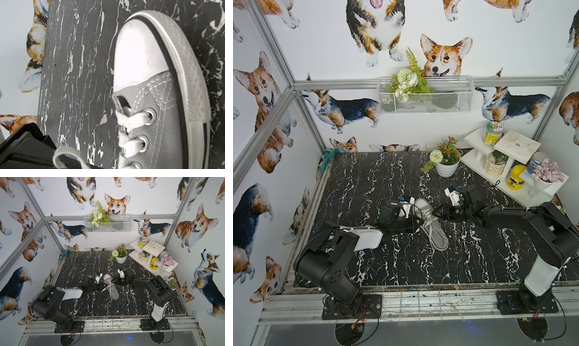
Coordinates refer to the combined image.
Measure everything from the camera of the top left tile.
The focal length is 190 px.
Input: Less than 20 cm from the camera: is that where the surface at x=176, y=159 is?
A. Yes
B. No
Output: A
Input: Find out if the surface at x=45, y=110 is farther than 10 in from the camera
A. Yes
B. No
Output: A
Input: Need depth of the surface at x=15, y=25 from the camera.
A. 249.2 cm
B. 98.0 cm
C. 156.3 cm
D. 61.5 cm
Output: D
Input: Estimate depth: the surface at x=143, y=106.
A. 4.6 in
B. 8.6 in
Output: A
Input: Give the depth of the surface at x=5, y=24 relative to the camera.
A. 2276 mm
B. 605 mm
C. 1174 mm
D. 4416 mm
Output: B
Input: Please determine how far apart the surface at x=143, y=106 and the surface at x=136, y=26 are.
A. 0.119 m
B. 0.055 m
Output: B
